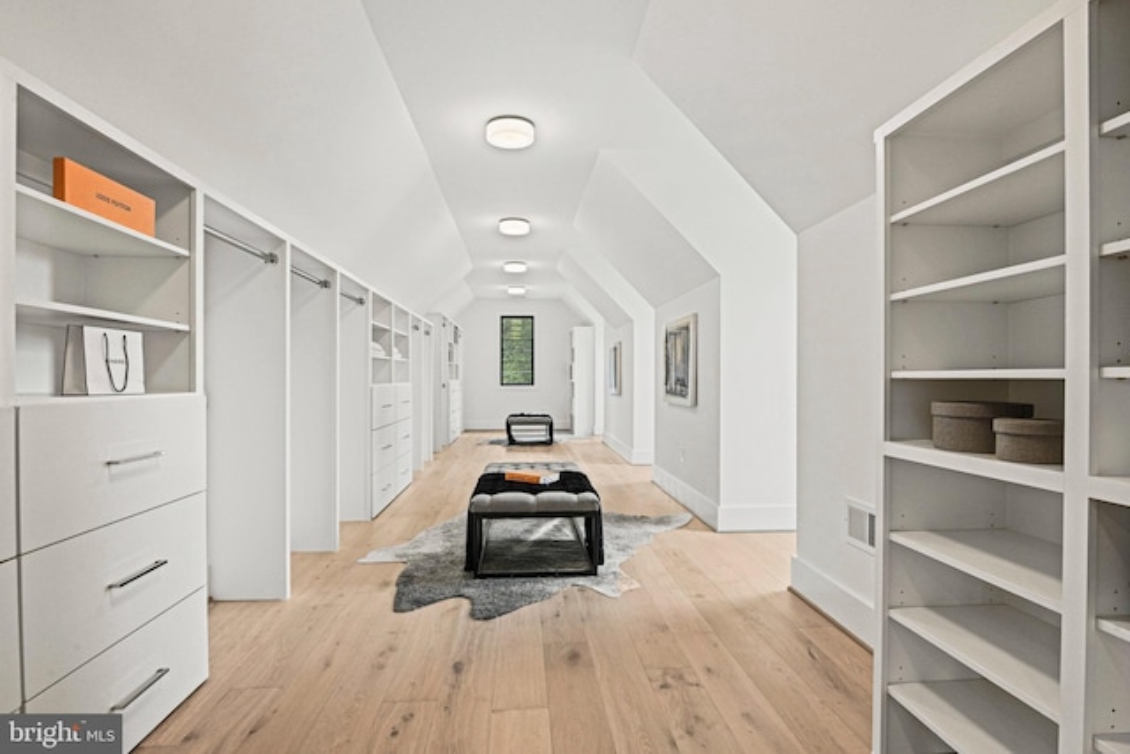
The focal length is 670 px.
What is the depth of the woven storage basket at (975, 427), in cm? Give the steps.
Edge pixels: (930, 413), (1033, 413)
Real size ≈ 26.8 cm
Size in the image = 1033 − 930 = 103 px
Depth = focal length × real size ÷ size in the image = 670 × 26.8 ÷ 103 = 174.3 cm
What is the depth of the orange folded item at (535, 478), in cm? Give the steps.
Edge pixels: (504, 476), (559, 479)
Real size ≈ 34.1 cm
Size in the image = √((559 − 504)² + (479 − 476)²) = 55 px
Depth = focal length × real size ÷ size in the image = 670 × 34.1 ÷ 55 = 415.4 cm
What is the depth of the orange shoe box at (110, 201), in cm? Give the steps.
Edge pixels: (52, 174), (156, 220)
Real size ≈ 31.7 cm
Size in the image = √((156 − 52)² + (220 − 174)²) = 114 px
Depth = focal length × real size ÷ size in the image = 670 × 31.7 ÷ 114 = 186.3 cm
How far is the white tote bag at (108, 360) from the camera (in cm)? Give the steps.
Edge pixels: (63, 362), (144, 362)
Real size ≈ 24.4 cm
Size in the image = 144 − 63 = 81 px
Depth = focal length × real size ÷ size in the image = 670 × 24.4 ÷ 81 = 201.8 cm
